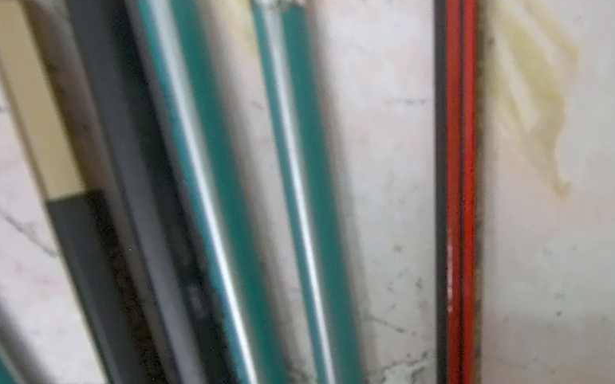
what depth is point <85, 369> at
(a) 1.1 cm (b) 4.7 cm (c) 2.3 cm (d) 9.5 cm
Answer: d
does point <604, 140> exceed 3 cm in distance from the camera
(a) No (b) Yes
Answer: b
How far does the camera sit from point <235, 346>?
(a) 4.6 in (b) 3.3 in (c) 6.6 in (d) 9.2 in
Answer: b
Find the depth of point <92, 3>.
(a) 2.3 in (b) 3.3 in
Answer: b
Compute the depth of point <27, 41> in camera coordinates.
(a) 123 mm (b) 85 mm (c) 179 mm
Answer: b
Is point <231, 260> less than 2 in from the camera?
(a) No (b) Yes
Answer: a
